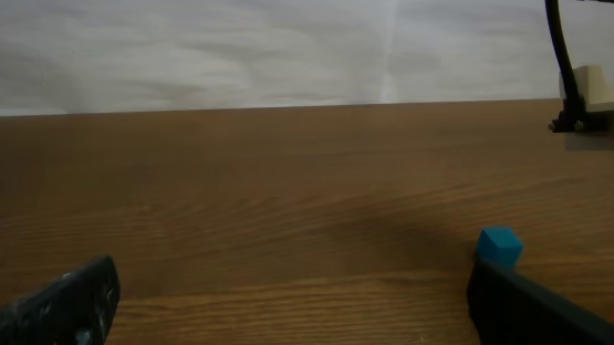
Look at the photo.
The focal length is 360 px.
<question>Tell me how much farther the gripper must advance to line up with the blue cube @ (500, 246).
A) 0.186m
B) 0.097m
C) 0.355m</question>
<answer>A</answer>
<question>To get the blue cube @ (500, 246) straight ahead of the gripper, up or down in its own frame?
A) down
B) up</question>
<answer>A</answer>
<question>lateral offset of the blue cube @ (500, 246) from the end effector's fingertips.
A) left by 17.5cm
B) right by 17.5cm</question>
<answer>B</answer>
